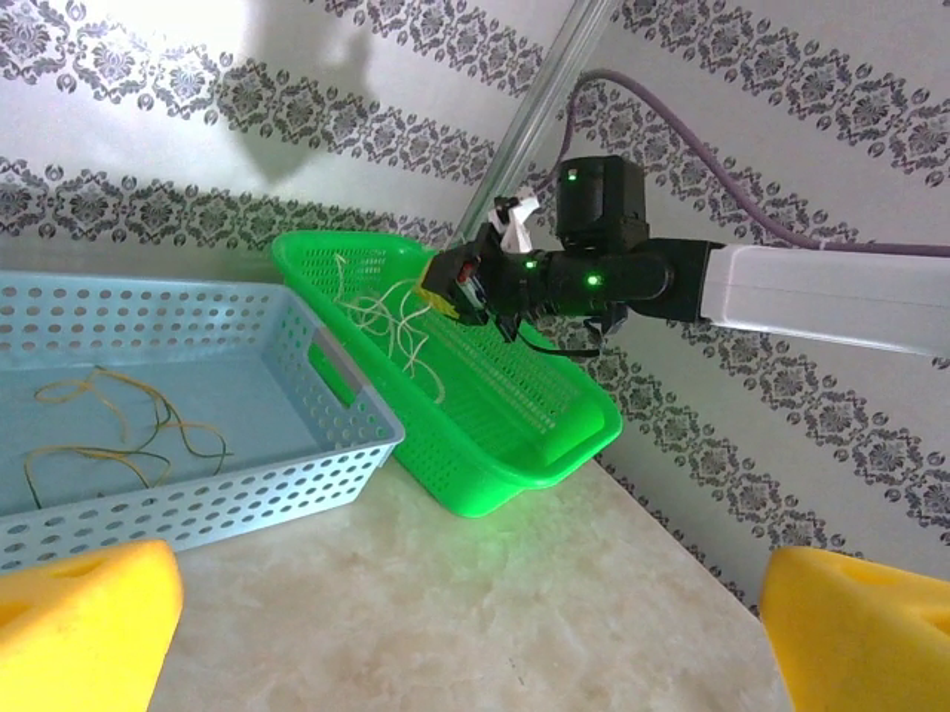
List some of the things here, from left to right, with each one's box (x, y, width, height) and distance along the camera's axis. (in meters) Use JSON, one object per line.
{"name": "light blue plastic basket", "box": [0, 271, 404, 302], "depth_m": 0.527}
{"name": "green plastic basket", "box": [273, 231, 349, 285], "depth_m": 0.700}
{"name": "white cable", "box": [334, 254, 111, 149], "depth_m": 0.732}

